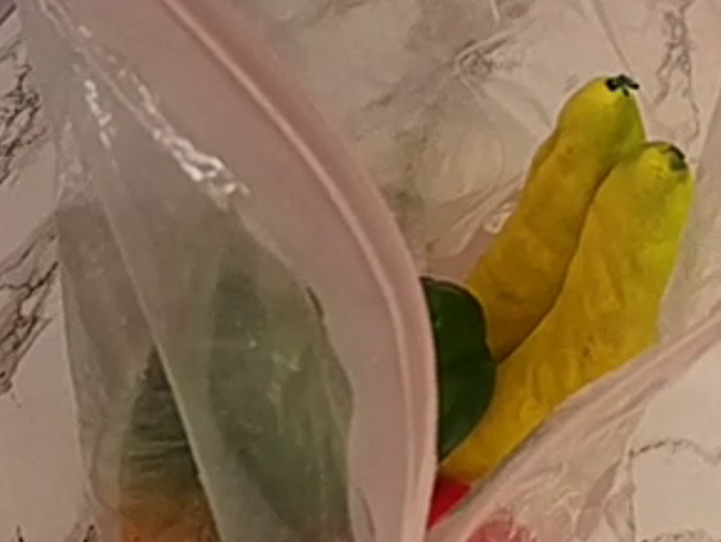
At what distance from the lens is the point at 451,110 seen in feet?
1.51

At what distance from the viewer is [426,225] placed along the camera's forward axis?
1.374 ft

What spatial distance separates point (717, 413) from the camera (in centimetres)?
33.9

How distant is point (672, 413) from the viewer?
1.127ft

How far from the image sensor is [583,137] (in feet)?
0.68

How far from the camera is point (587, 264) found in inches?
8.10

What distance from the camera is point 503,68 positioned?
0.47 meters

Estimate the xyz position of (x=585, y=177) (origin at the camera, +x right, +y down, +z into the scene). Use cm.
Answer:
(5.8, -2.3, 20.9)

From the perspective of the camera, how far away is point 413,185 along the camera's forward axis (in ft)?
1.43

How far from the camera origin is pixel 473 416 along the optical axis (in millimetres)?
245

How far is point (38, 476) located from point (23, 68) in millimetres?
318

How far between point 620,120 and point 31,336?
0.34m

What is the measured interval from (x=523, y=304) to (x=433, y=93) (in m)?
0.26

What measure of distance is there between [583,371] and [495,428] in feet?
0.12

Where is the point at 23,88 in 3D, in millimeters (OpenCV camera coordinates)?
(-239, -126, 552)

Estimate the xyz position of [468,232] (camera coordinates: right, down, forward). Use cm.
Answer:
(5.3, -1.9, 40.9)
